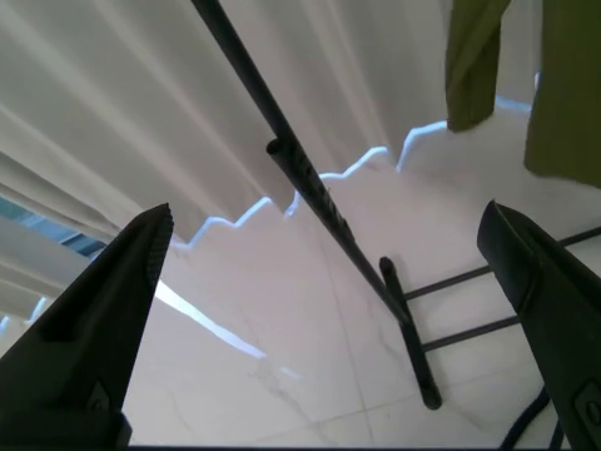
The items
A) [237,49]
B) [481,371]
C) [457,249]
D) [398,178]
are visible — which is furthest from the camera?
[398,178]

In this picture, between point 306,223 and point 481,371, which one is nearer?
point 481,371

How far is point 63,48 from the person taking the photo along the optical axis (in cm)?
91.3

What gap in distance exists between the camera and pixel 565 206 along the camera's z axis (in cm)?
104.9

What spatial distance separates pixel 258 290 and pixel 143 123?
1.998ft

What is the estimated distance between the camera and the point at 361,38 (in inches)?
40.86

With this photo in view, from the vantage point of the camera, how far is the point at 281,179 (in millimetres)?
1358

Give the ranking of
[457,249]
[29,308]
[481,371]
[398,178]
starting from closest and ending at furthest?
[481,371], [457,249], [398,178], [29,308]

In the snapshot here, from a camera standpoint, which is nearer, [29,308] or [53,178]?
[53,178]

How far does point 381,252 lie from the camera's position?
120.0 centimetres

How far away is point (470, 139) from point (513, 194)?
0.233 metres

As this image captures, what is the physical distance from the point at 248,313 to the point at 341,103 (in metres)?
0.707

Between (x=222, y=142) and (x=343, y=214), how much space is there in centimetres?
44.1

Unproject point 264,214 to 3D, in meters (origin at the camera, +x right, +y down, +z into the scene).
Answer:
(-0.127, -0.038, 1.454)

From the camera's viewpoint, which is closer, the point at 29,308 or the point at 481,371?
the point at 481,371

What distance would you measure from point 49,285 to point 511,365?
1.589 m

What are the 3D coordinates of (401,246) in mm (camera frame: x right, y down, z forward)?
(292, 60, 1185)

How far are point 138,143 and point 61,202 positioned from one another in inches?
16.43

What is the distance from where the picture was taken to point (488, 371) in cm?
93.9

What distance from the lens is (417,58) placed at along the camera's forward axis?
44.29 inches

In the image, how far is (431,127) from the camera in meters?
1.332

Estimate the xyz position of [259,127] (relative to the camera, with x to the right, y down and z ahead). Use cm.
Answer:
(-12.1, -29.2, 120.6)

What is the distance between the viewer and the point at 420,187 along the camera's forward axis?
4.122 ft
